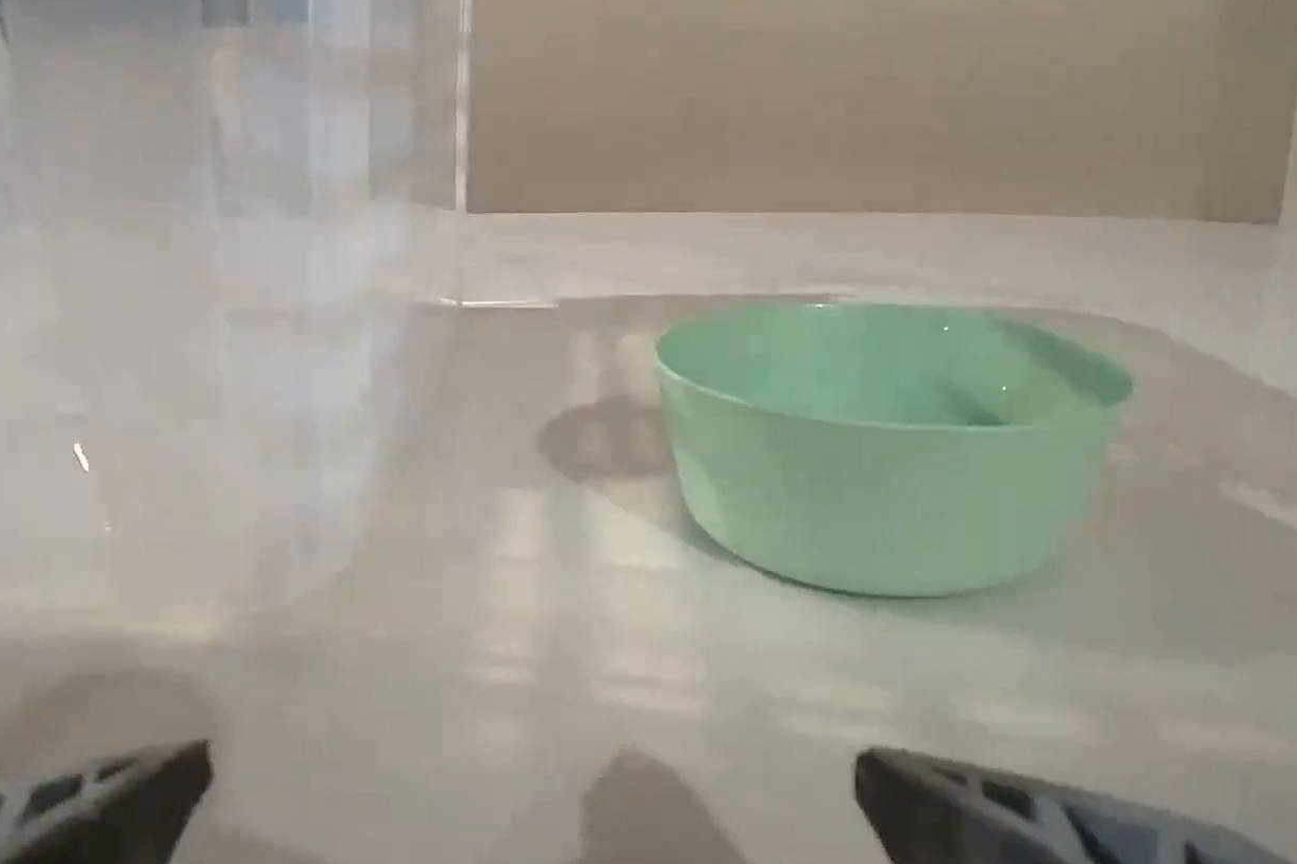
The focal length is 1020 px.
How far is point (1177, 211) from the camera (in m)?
1.134
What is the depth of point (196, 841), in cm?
16.1
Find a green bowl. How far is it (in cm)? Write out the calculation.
Location: (856, 447)
Endpoints: (672, 449), (1106, 449)
Span in pixels = 1106 - 672 = 434 px
Actual span ≈ 9.7 cm
Depth = focal length * actual span / span in pixels = 1020 * 9.7 / 434 = 22.8 cm
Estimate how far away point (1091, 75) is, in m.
1.083
